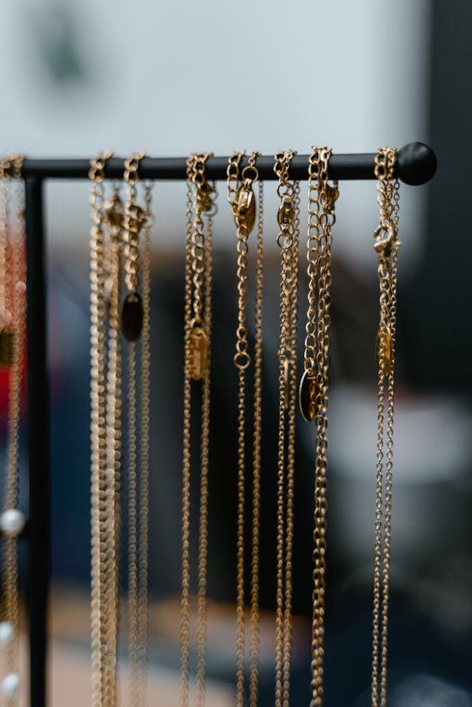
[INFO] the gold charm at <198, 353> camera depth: 0.321 m
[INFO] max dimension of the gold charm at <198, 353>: 0.014 m
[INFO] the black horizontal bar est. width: 0.006 m
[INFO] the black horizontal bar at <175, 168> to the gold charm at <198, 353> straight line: 0.049 m
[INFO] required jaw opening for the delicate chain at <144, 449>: 0.002 m
